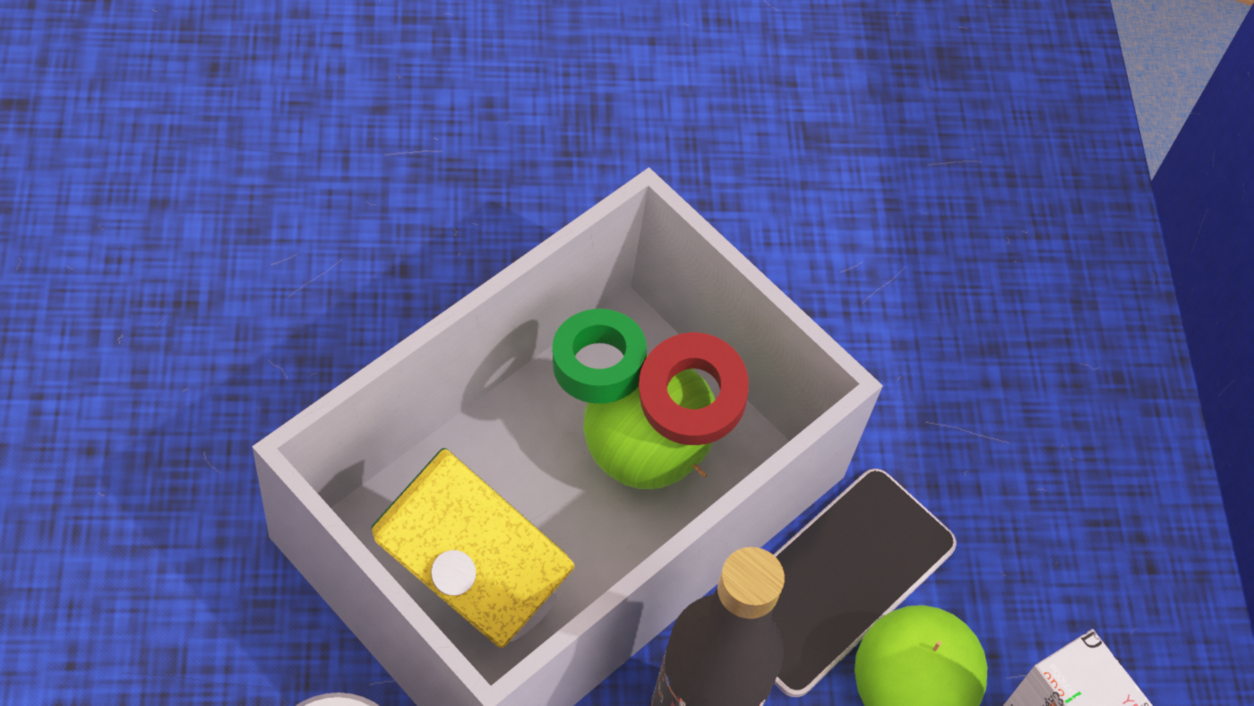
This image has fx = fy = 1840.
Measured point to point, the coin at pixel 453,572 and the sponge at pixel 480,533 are 2.7 cm apart.
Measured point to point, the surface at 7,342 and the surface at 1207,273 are 94.1 cm apart.
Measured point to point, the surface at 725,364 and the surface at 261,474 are 27.3 cm apart.
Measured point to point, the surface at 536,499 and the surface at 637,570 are 16.0 cm apart.
